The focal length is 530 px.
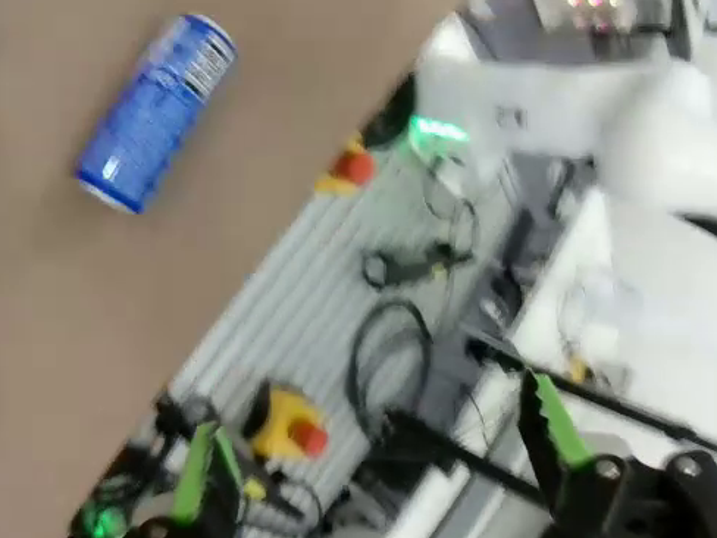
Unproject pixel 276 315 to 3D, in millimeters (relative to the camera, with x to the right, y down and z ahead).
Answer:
(-102, 58, 660)

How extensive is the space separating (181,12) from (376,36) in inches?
8.16

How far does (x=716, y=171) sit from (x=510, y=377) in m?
0.597

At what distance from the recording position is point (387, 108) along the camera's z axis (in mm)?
668

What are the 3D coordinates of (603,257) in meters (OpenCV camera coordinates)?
(0.573, -0.024, 1.159)

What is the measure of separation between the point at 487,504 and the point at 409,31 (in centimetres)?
90.4

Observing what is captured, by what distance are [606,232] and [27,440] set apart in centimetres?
117.3

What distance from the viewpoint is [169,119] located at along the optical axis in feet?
1.004

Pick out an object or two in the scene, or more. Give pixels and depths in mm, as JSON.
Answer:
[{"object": "blue can", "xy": [155, 113], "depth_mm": 300}]

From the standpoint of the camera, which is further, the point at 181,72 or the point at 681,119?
the point at 681,119

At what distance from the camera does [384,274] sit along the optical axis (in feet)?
2.425

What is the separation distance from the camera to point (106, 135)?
0.294 metres

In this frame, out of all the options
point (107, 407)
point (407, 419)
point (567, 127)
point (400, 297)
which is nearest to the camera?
point (107, 407)

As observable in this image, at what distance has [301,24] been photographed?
41.7 cm

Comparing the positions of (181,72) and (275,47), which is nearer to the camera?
(181,72)

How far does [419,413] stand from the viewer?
3.091 ft

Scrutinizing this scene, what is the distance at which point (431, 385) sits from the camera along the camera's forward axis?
3.071ft

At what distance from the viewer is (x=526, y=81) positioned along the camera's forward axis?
625 millimetres
